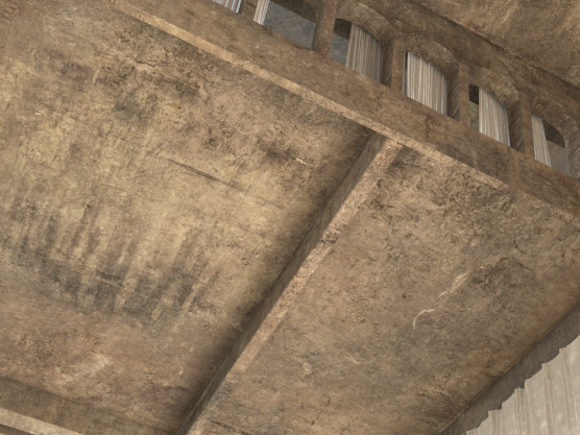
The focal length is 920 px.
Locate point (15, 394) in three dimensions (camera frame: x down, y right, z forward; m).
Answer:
(2.71, -4.20, 13.99)

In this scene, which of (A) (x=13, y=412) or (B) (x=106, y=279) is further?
(A) (x=13, y=412)

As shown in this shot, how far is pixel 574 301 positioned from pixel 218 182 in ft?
15.8

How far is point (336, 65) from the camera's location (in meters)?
9.95

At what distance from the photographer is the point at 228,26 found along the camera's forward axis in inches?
375

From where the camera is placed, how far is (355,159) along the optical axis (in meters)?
10.6

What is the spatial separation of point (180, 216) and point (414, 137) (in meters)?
3.30

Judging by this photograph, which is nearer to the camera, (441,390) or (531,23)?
(531,23)

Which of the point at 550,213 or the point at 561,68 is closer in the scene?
the point at 550,213

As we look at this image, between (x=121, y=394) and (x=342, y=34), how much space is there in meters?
6.36

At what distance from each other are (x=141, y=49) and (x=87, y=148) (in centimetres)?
156

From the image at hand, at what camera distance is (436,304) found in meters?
12.0

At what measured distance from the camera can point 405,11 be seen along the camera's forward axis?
11.4 m

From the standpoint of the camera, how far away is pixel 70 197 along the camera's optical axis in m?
11.5

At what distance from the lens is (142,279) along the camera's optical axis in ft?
40.4

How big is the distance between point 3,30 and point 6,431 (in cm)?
686

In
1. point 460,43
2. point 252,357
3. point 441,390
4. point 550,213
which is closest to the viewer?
point 550,213

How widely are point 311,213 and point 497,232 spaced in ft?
7.42

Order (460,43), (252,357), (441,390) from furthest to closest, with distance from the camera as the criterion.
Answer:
(441,390), (252,357), (460,43)

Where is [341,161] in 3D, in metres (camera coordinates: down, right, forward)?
(-0.63, 0.60, 10.68)

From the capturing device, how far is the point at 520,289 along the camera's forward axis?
11682mm

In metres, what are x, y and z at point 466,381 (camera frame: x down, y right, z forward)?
(2.35, 2.56, 13.00)

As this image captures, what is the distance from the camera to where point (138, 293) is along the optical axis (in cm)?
1252
